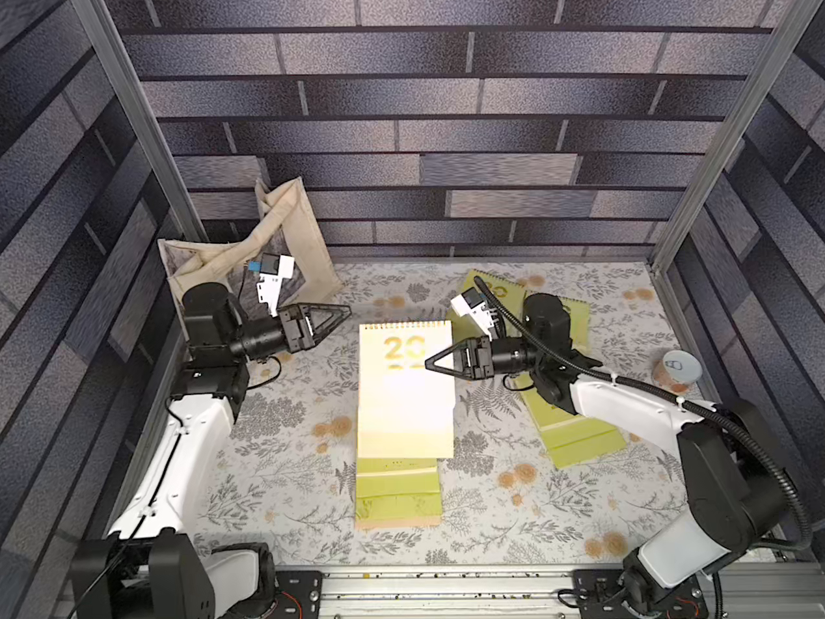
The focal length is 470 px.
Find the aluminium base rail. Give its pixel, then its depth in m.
(357, 600), 0.769 m
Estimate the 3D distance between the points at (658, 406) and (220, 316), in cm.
54.1
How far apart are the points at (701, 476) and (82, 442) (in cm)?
91.3
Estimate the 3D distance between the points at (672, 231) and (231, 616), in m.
1.222
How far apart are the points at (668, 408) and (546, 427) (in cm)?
42.3
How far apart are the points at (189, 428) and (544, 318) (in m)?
0.474
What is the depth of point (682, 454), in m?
0.480
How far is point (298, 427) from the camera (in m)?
0.947
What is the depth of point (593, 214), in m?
1.176
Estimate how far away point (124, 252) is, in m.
0.914
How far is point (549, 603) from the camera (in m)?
0.755
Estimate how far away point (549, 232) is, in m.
1.225
